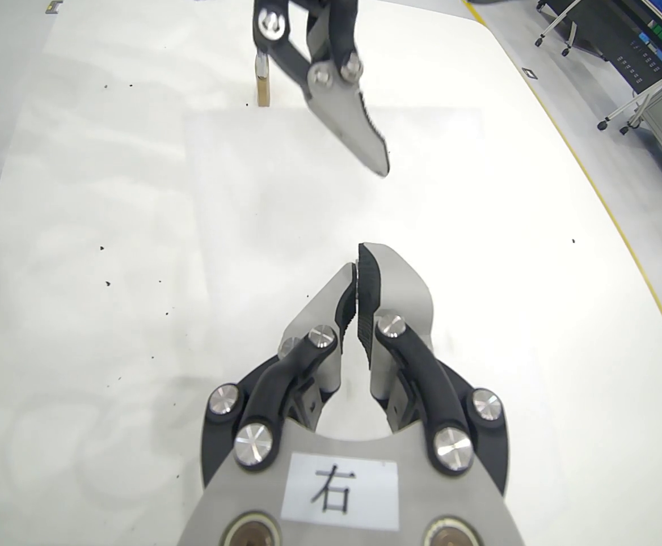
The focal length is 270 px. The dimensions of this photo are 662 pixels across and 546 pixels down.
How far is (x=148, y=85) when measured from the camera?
24.7cm

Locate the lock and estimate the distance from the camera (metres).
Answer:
(263, 84), 0.237 metres

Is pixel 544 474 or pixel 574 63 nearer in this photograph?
pixel 544 474

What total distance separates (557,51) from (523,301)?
3379mm

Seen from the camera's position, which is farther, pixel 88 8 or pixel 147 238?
pixel 88 8

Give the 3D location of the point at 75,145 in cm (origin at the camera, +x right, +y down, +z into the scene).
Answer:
(-21.6, -10.6, 21.4)

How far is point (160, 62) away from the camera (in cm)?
26.0

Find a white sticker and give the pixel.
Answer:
(341,495)

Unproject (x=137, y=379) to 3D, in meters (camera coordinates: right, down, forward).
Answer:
(-0.120, 0.066, 0.169)

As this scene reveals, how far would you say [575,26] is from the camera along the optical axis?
6.239ft

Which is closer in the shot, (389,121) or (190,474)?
(190,474)

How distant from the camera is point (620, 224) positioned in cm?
140.4

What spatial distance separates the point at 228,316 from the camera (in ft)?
0.620

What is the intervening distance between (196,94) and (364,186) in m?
0.188

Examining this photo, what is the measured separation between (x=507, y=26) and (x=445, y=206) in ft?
10.356

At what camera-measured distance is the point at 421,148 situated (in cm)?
27.5

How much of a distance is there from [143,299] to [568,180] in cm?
45.8

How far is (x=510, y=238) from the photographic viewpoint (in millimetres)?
254

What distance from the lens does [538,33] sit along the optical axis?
7.122 feet
